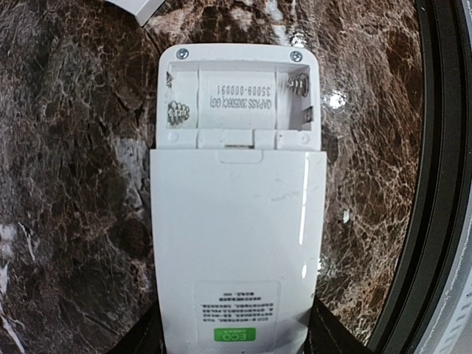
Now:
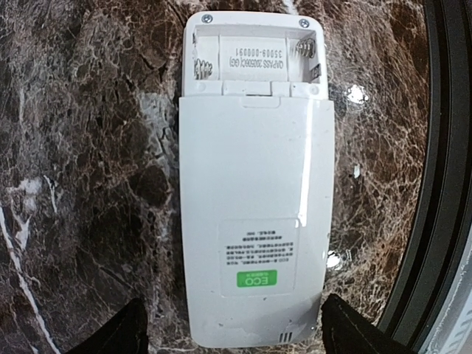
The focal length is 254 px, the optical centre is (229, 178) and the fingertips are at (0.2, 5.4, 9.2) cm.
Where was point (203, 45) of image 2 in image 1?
[181, 82]
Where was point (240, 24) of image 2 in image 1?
[219, 60]
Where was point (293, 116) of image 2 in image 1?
[277, 172]
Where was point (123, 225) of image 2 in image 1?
[105, 276]
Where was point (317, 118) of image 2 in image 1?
[305, 174]
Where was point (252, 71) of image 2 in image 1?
[235, 112]
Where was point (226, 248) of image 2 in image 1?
[202, 306]
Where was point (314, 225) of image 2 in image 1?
[297, 286]
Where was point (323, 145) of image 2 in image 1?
[311, 204]
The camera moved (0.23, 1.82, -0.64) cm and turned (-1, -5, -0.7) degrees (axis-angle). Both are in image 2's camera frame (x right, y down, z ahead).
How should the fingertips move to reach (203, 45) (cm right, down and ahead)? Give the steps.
Match in image 1: (181, 82)
Lens distortion: too large to triangulate
Depth by eye ≈ 8.5 cm
Right of the camera ≈ -1.0 cm
Down from the camera ≈ -4.9 cm
Offset = (right, down, depth) − fingertips = (-1.0, -4.9, 8.5) − (0.2, 5.4, 9.2) = (-1.2, -10.3, -0.7) cm
Between the fingers? no
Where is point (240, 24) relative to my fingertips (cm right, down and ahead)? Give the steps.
Match in image 1: (219, 60)
Lens distortion: too large to triangulate
Depth by eye ≈ 8.0 cm
Right of the camera ≈ 0.4 cm
Down from the camera ≈ -5.5 cm
Offset = (right, down, depth) − fingertips = (0.4, -5.5, 8.0) − (0.2, 5.4, 9.2) = (0.2, -10.9, -1.2) cm
Between the fingers? no
